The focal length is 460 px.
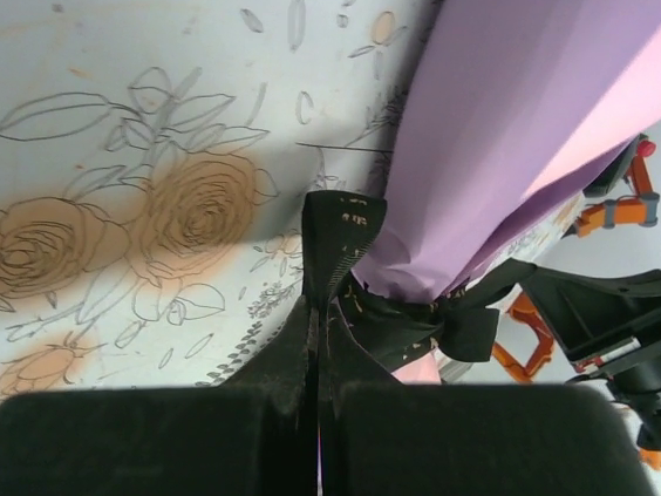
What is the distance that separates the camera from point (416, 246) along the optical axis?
17.3 centimetres

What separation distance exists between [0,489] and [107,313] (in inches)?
3.98

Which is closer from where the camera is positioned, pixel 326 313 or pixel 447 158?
pixel 326 313

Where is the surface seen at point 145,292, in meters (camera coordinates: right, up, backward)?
(-0.052, -0.013, -0.128)

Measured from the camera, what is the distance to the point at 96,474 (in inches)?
1.15

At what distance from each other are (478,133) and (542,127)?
1.7 centimetres

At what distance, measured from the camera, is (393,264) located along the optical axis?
18.0 centimetres

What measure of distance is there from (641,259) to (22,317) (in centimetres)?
85.6

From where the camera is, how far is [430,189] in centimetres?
15.9

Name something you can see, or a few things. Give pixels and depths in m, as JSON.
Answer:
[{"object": "lilac paper", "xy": [506, 121], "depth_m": 0.134}]

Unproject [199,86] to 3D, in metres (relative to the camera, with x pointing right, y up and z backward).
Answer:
(-0.029, 0.036, -0.102)

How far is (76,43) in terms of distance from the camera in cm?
7.8

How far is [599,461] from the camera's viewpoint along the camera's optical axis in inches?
1.19

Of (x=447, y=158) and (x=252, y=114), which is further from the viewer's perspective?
(x=447, y=158)

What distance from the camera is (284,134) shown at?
13.1 cm

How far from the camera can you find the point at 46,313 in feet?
0.351

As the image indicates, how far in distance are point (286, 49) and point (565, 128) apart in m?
0.084
